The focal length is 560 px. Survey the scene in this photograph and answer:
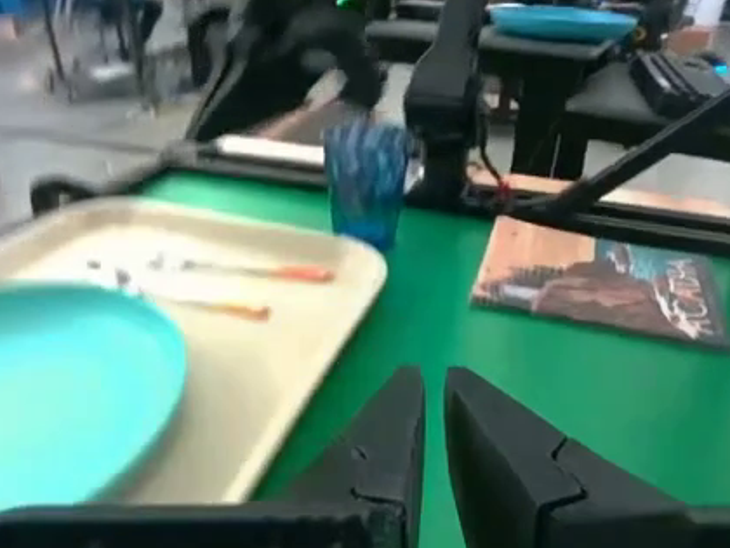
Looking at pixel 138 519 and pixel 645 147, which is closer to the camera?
pixel 138 519

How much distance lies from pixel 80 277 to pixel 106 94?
15.254ft

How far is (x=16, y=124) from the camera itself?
390.7 cm

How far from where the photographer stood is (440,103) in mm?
588

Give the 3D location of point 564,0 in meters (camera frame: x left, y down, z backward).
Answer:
(-0.351, -0.479, -0.986)

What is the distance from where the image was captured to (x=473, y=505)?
0.081 meters

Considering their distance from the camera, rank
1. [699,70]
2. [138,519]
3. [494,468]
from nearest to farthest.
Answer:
[138,519] < [494,468] < [699,70]

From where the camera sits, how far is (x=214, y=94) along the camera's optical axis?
1.202 ft

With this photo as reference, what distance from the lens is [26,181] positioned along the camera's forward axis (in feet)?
10.062

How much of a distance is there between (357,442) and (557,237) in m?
0.561

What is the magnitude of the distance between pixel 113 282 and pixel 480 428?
504mm

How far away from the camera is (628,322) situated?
1.536ft

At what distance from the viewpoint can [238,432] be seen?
0.363 meters

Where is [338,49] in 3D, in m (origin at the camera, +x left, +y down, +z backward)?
(0.015, -0.124, -0.316)

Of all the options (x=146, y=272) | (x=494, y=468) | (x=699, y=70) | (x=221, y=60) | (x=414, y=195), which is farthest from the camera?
(x=699, y=70)

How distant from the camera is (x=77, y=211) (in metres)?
0.599

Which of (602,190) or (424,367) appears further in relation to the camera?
(602,190)

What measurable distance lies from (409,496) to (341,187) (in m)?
0.509

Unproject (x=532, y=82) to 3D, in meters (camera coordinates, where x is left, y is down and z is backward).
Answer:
(-0.283, -0.321, -0.943)

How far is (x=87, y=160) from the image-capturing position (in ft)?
10.947

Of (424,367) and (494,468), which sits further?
(424,367)

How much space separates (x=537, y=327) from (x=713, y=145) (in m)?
0.607

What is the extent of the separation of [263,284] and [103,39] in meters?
5.286
